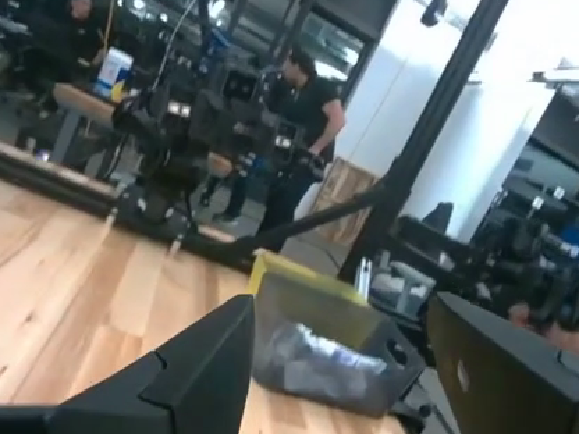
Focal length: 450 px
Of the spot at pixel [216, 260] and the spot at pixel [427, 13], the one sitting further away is the spot at pixel [427, 13].
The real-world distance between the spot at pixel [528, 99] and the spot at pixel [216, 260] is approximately 4.31 metres.
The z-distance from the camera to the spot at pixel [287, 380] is 0.48 metres.
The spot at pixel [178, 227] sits 0.75 metres from the camera.
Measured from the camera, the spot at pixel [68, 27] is 4.03 metres away.
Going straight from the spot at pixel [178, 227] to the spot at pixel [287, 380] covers 0.36 metres.
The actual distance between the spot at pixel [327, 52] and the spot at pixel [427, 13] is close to 0.98 metres.
